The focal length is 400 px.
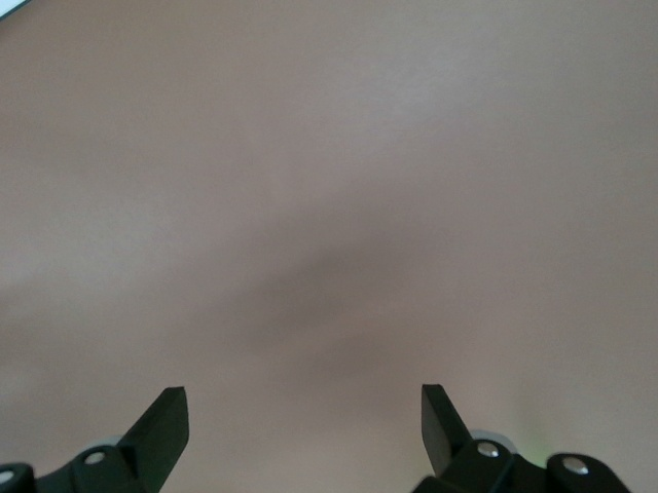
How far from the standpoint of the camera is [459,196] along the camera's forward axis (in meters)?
0.526

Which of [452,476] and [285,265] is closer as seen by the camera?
[452,476]

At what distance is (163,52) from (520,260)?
55.1cm

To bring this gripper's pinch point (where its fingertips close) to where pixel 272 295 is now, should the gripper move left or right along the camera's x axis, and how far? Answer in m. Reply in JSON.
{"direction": "left", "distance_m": 0.076}

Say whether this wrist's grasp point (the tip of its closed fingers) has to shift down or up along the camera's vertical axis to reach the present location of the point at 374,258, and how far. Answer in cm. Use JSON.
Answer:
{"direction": "up", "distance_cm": 4.5}

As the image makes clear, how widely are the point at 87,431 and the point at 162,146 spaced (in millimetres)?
527

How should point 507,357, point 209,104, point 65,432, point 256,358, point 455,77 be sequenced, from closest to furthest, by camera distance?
point 455,77, point 209,104, point 507,357, point 256,358, point 65,432

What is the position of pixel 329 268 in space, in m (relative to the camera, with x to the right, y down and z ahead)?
(-0.003, 0.029, 0.571)

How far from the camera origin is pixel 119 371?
0.654 meters

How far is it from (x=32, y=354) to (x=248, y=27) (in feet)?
2.075

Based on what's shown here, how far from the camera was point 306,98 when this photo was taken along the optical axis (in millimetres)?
514

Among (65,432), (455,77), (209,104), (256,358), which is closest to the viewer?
(455,77)

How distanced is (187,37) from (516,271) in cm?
53.6

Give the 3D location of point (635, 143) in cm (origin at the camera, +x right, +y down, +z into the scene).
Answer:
(37.6, -13.0, 48.7)

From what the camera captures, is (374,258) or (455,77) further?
(374,258)

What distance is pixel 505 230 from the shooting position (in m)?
0.531

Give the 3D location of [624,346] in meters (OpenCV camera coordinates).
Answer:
(0.413, 0.139, 0.555)

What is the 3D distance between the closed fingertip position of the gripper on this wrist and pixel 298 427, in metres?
0.538

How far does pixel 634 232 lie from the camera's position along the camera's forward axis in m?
0.514

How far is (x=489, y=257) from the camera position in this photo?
1.780 ft

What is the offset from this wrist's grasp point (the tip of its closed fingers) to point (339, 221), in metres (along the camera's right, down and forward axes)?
(0.022, -0.097, 0.388)

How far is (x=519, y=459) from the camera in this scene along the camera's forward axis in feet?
0.370

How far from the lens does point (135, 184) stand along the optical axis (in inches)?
22.41

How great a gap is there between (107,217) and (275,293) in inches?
10.76

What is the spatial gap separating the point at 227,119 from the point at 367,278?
0.291 metres

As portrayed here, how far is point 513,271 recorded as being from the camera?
0.544 m
